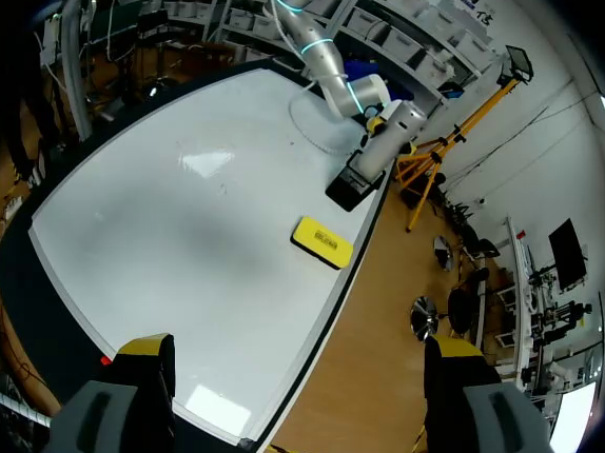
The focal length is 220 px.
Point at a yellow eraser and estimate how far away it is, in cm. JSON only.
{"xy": [332, 249], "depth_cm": 38.6}
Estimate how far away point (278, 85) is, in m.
0.604
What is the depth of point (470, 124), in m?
1.195
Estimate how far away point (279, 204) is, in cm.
41.3
